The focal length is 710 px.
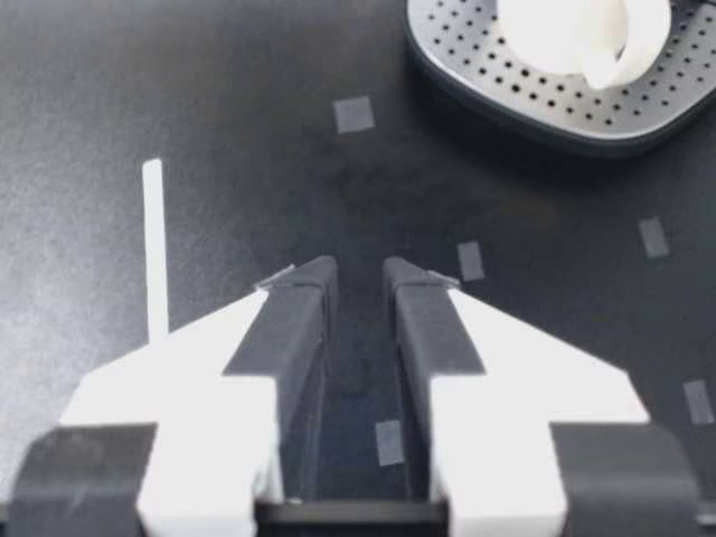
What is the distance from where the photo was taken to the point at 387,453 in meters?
0.32

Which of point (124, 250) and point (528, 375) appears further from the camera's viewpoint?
point (124, 250)

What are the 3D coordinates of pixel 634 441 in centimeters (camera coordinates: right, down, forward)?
(2.4, 1.4, 6.0)

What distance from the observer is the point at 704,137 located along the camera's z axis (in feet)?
1.18

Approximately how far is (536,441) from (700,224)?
0.33m

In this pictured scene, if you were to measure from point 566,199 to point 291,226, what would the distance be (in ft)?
0.45

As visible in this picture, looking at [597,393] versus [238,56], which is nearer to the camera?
[597,393]

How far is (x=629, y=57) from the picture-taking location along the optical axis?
0.28 m

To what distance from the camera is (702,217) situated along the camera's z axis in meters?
0.35

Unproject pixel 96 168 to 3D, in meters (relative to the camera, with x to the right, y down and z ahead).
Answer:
(-0.134, -0.057, 0.370)

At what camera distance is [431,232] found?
1.153ft

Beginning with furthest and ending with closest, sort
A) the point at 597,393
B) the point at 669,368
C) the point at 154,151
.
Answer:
the point at 154,151
the point at 669,368
the point at 597,393

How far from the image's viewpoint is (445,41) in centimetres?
34.2

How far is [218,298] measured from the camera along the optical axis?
347mm

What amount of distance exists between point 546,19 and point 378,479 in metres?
0.22

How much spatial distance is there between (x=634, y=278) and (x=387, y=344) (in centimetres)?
12.2

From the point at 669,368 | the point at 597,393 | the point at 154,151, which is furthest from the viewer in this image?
the point at 154,151

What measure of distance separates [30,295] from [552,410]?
338mm

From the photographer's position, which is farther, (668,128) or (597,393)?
(668,128)

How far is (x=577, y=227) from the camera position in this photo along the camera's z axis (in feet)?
1.14

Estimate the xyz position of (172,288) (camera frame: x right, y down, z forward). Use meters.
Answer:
(-0.089, 0.005, 0.349)

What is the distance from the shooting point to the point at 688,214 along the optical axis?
1.141 ft

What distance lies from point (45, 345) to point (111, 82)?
0.477ft
